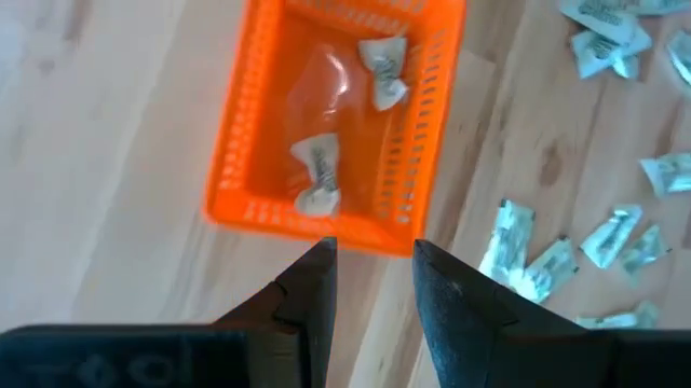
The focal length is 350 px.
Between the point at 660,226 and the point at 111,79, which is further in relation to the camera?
the point at 660,226

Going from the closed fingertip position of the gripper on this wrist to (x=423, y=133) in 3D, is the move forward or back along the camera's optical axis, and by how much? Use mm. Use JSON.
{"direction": "forward", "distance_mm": 93}

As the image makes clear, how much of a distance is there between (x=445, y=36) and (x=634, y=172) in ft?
0.74

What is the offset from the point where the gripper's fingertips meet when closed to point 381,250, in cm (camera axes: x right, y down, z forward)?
(0.8, 0.9, 7.7)

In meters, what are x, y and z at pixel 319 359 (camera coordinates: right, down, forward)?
(-0.007, 0.038, 0.081)

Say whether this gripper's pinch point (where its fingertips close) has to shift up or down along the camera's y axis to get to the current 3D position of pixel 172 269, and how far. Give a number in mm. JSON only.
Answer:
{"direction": "down", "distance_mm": 25}

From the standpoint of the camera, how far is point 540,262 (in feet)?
0.90

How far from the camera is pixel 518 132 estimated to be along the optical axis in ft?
0.89

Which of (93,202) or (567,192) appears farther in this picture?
(567,192)

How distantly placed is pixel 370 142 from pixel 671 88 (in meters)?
0.28

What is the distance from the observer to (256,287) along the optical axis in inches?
8.85

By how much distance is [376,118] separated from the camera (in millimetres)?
240

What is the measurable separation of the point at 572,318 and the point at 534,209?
9.9cm

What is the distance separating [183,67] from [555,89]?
0.27 meters

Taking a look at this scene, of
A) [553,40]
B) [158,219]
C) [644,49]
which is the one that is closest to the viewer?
[158,219]

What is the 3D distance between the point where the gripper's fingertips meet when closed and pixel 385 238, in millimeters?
90

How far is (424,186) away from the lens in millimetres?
191

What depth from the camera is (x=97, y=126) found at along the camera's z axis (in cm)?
20.1

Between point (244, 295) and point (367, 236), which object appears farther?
point (244, 295)

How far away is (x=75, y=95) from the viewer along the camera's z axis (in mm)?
197

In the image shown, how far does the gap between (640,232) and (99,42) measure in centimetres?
42.7

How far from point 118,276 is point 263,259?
8.5cm

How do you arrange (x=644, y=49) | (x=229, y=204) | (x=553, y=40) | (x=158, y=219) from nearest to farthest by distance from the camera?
(x=229, y=204), (x=158, y=219), (x=553, y=40), (x=644, y=49)

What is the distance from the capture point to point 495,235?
0.870 feet

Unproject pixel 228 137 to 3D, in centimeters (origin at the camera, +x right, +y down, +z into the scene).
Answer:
(-5.7, -2.9, 16.8)

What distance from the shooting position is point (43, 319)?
7.73 inches

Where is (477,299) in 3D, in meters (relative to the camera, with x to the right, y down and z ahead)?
(0.026, 0.020, 0.069)
